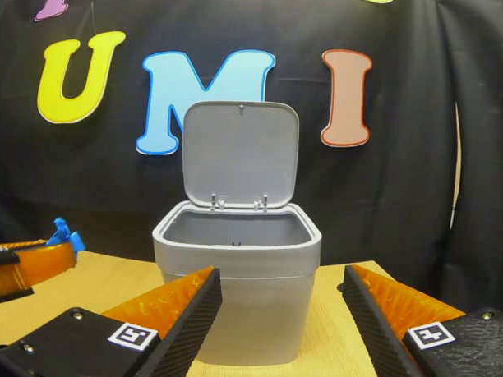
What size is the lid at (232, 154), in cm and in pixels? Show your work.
Physical size ≈ 19.3 cm
Edge pixels: (181, 153), (296, 156)
Size in pixels = √((296 − 181)² + (156 − 153)²) = 115 px
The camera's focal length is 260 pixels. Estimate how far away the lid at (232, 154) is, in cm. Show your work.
Depth = focal length × physical size ÷ size in pixels = 260 × 19.3 ÷ 115 = 43.6 cm
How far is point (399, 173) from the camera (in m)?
0.739
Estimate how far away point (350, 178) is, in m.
0.727
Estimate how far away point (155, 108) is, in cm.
57.7
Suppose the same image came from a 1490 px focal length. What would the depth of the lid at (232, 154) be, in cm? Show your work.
Depth = focal length × physical size ÷ size in pixels = 1490 × 19.3 ÷ 115 = 250.1 cm
